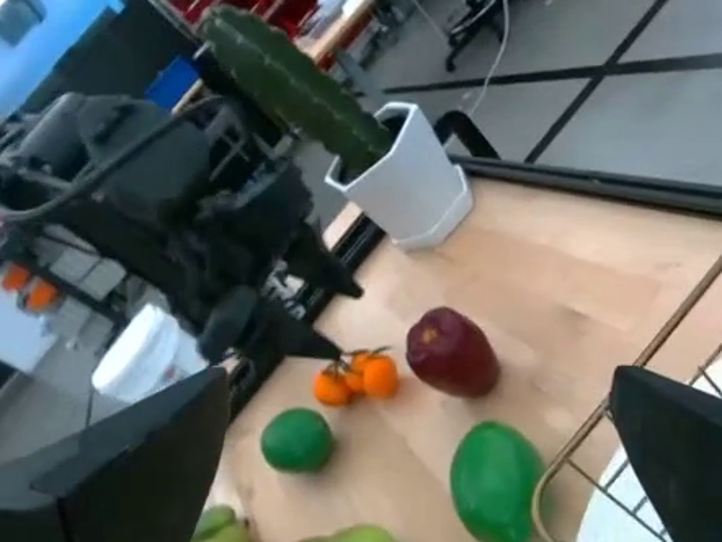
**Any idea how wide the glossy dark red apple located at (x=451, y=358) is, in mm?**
84 mm wide.

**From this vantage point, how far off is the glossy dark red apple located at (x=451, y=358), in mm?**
It's 430 mm away.

